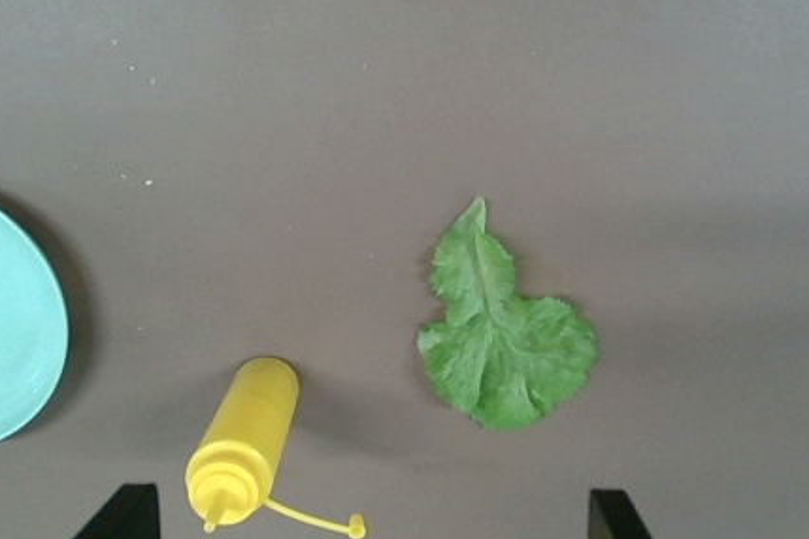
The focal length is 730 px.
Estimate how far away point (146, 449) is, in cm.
55.0
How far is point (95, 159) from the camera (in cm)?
50.0
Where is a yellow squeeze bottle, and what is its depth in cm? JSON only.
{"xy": [232, 464], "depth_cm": 37.7}
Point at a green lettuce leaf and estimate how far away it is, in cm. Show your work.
Position in the image: (506, 355)
Edge pixels: (434, 266), (553, 405)
Span in the image = sqrt((553 - 434)^2 + (405 - 266)^2) = 183 px
Real span: about 13.7 cm
Distance from the camera = focal length * real span / span in the image = 730 * 13.7 / 183 = 54.7 cm
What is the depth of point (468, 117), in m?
0.500
